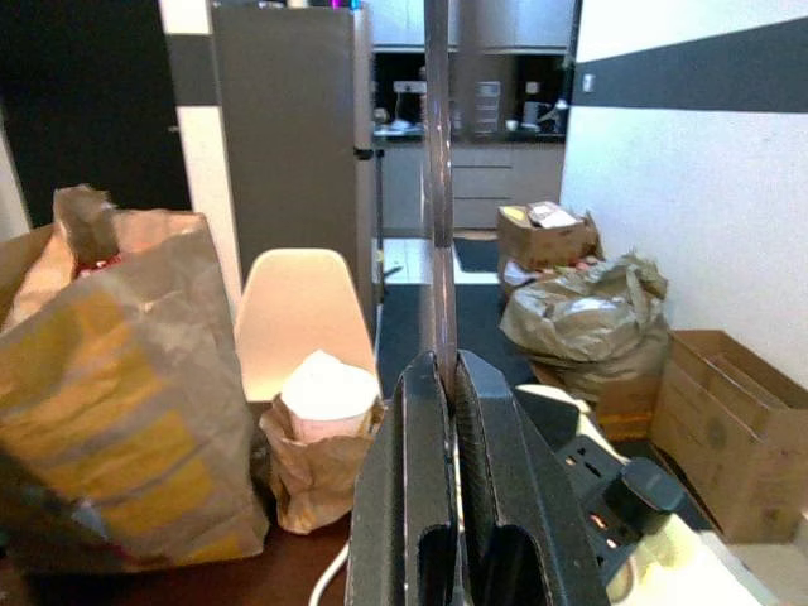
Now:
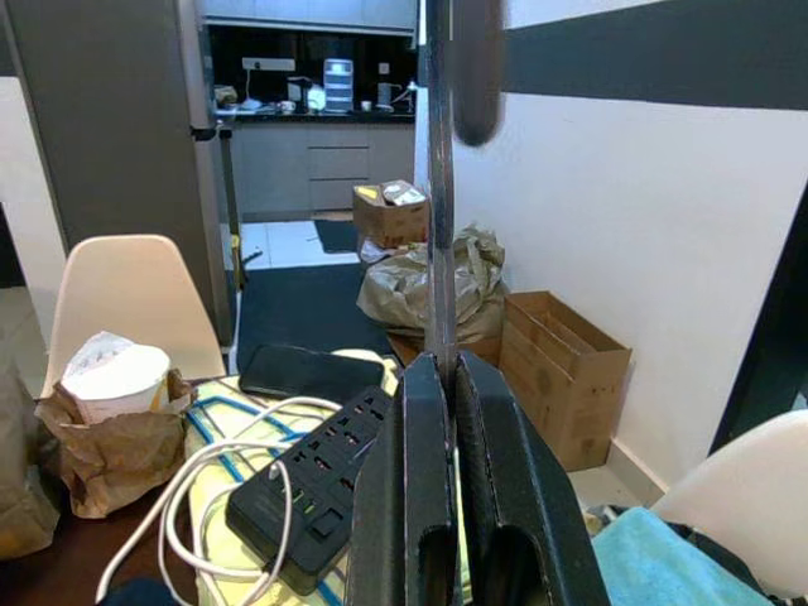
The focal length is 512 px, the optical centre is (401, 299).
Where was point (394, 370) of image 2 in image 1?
[586, 413]
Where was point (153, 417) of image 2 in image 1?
[359, 441]
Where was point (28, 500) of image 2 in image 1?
[249, 508]
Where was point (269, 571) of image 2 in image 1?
out of view
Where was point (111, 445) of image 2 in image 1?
[322, 465]
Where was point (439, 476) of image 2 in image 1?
on the gripper
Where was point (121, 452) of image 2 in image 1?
[329, 472]
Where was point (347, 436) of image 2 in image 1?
hidden
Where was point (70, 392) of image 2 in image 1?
[287, 407]
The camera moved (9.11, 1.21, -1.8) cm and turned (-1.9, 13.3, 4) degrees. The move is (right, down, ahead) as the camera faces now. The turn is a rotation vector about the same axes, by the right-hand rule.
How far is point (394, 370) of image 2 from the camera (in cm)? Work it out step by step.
Match in image 1: (586, 413)
Lens distortion: small
Without the rotation = (586, 413) rotated by (1.9, -13.3, -4) degrees = (466, 381)
Parallax in x = 466 - 394 = 72 px
Pixels from centre = 466 - 401 = 65 px
Depth = (focal length * move right - pixels from centre * move ahead) / parallax = (512 * 9.11 - 65 * (-1.8)) / 72 = (4664.32 - (-117)) / 72 = 4781.32 / 72 = 66.4 cm
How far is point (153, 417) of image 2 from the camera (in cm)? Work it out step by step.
Match in image 1: (359, 441)
Lens distortion: small
Without the rotation = (359, 441) rotated by (1.9, -13.3, -4) degrees = (246, 436)
Parallax in x = 246 - 153 = 93 px
Pixels from centre = 246 - 401 = -155 px
Depth = (focal length * move right - pixels from centre * move ahead) / parallax = (512 * 9.11 - (-155) * (-1.8)) / 93 = (4664.32 - 279) / 93 = 4385.32 / 93 = 47.2 cm
